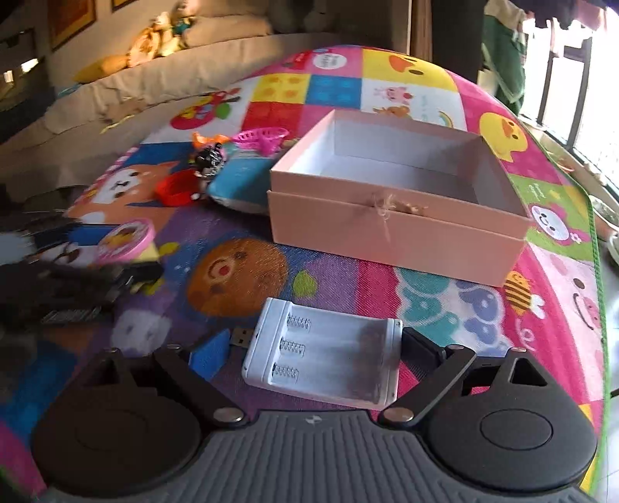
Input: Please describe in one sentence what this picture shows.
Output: A black gripper is positioned around a white battery charger on a colourful patterned surface, with an open pink box and several small objects behind it.
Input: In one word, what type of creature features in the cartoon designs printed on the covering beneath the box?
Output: Animals
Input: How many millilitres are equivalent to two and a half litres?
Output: 2,500 millilitres
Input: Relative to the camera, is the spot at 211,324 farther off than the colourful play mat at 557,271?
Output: No.
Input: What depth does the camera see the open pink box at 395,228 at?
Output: 19.7 cm.
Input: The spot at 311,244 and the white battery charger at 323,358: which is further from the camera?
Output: The spot at 311,244.
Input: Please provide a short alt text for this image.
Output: A black gripper reaches for a white battery charger beside an open pink box.
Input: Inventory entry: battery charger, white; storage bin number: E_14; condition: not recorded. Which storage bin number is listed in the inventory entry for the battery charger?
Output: The storage bin number listed is E_14.
